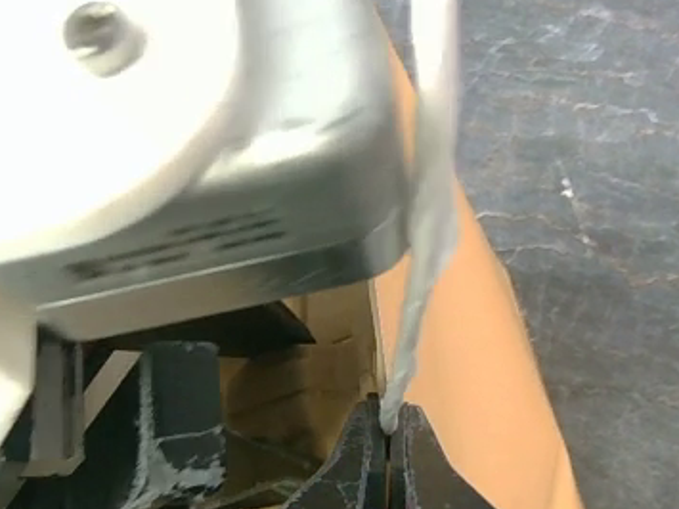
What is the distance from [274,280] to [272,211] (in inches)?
0.58

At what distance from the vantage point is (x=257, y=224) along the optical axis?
2.62 inches

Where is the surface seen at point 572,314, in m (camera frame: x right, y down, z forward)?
(0.126, 0.032, 0.392)

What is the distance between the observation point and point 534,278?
40.8 cm

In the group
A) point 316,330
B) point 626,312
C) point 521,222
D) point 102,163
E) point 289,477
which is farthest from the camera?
point 521,222

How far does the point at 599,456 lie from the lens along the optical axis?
36.0 cm

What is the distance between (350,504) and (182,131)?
0.054 m

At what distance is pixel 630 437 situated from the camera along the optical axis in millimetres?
358

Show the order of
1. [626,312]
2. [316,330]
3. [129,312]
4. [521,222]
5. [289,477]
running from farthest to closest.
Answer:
[521,222]
[626,312]
[316,330]
[289,477]
[129,312]

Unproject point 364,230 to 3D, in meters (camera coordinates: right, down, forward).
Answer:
(0.002, -0.002, 0.072)

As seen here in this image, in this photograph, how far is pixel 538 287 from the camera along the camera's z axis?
40.5 cm

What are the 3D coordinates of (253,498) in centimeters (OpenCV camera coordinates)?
(-1.9, 5.4, 16.4)

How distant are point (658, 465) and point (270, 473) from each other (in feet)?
0.815

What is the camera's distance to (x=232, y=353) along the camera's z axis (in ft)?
0.721

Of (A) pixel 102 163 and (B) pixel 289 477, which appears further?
(B) pixel 289 477

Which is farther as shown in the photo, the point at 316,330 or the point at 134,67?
the point at 316,330

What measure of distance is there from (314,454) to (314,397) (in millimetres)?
16

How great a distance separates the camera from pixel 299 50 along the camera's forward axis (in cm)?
6.2

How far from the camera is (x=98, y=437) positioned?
0.122 metres

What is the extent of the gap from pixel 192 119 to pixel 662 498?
0.353 m

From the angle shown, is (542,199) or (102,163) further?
(542,199)

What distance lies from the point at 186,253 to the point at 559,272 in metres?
0.361

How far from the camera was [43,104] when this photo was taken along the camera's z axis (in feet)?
0.198
